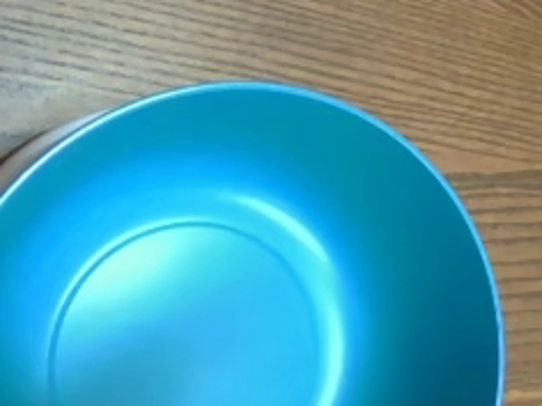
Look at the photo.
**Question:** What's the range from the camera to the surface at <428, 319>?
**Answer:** 26.0 cm.

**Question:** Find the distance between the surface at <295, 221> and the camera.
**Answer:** 27.4 cm.

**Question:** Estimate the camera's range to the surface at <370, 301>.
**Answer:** 27.8 cm.

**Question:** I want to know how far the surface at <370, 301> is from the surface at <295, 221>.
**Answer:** 4.1 cm.

